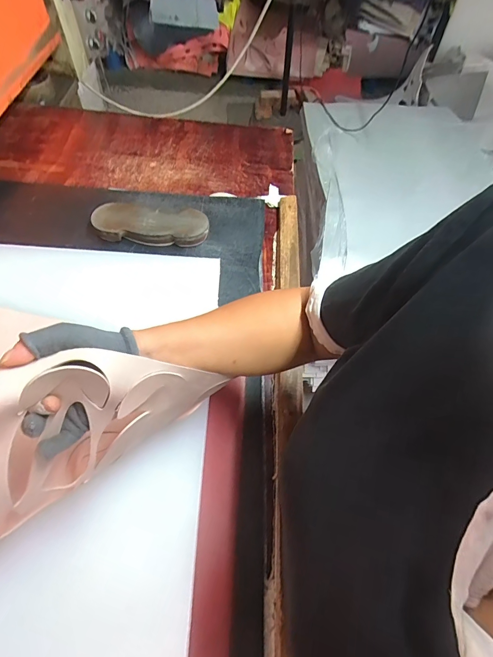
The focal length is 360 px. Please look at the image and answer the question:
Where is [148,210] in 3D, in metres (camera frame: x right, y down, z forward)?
(-0.177, -0.213, 0.646)

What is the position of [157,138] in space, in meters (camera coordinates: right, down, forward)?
(-0.205, -0.438, 0.825)

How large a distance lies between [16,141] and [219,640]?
0.959 metres

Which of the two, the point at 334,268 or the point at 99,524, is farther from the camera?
the point at 334,268

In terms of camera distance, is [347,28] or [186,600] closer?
[186,600]

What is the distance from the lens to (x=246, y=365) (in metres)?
0.362

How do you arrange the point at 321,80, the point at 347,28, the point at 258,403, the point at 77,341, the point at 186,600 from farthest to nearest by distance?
1. the point at 321,80
2. the point at 347,28
3. the point at 258,403
4. the point at 186,600
5. the point at 77,341

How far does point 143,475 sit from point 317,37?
252.0cm

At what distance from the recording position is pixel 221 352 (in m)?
0.350

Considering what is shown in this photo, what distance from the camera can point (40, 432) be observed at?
0.305 m

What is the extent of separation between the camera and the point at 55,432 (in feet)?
1.038

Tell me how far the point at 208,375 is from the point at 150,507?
0.586ft

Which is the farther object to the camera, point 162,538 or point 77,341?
point 162,538

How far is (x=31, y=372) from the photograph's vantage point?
28.7 cm

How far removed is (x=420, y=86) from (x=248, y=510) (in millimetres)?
2369

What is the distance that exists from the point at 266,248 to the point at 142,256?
0.728ft

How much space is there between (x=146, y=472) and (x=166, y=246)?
15.09 inches

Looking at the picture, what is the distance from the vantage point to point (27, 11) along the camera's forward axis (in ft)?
2.647

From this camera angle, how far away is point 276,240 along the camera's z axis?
26.49 inches

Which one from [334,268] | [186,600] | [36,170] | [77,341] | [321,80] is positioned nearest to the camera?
[77,341]

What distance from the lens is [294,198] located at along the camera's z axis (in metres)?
0.705

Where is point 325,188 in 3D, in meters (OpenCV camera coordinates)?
(0.247, -0.440, 1.124)

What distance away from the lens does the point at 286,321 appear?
364mm
